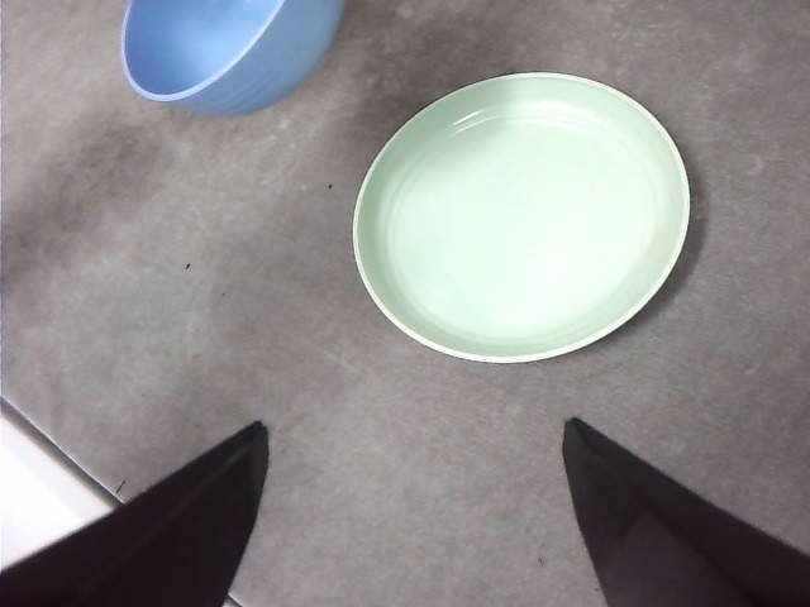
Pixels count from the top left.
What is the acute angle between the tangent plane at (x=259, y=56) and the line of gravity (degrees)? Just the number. 10
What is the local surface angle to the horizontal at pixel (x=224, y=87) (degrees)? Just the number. 75
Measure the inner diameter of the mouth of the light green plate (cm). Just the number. 19.1
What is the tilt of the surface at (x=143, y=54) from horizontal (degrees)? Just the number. 57
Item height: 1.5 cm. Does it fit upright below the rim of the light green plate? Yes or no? yes
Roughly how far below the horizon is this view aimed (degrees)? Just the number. 62
